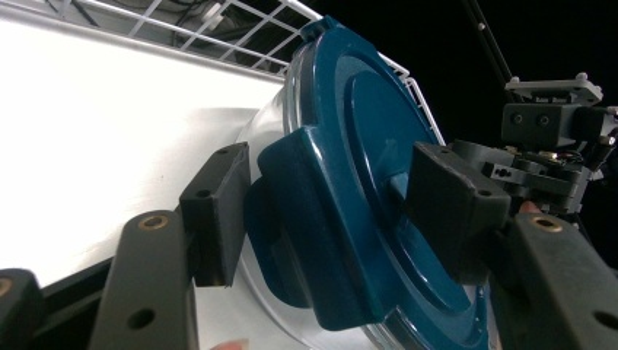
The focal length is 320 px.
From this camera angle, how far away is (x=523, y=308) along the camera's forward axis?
6.4 cm

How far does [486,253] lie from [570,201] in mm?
151

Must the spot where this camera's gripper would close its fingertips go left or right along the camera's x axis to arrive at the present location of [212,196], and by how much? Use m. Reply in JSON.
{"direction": "left", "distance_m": 0.028}

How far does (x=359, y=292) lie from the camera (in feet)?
0.270

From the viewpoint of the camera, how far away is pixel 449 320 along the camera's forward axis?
0.115m

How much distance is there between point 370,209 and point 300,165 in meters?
0.029

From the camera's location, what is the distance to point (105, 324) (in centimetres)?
4.9

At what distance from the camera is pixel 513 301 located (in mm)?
65

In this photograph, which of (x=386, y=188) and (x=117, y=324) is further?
(x=386, y=188)

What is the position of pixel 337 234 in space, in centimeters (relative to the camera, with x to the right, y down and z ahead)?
(0.7, 1.6, 8.4)

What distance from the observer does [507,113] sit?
0.250 m

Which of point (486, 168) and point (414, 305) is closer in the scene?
point (414, 305)

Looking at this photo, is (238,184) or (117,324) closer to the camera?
(117,324)

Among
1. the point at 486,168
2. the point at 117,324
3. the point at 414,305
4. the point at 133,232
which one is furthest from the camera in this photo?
the point at 486,168

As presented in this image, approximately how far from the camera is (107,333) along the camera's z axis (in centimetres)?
4.8

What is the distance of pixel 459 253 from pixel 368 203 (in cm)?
2.9

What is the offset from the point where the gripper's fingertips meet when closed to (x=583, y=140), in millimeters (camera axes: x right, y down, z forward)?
(186, -19, 110)

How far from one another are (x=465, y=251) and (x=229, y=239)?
62 mm

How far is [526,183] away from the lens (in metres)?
0.175

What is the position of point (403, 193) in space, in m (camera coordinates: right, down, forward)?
(0.034, 0.006, 0.115)

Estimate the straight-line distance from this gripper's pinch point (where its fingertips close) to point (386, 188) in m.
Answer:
0.024

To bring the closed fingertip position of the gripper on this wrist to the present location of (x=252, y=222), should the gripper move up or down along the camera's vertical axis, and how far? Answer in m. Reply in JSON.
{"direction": "down", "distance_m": 0.020}

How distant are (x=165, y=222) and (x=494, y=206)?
7.7cm

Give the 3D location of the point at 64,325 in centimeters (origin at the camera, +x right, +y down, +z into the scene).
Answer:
(-4.7, 2.9, 6.0)

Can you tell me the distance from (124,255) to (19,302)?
0.64 inches

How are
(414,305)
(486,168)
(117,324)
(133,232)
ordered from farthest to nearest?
(486,168), (414,305), (133,232), (117,324)

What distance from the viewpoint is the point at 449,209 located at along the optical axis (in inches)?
3.38
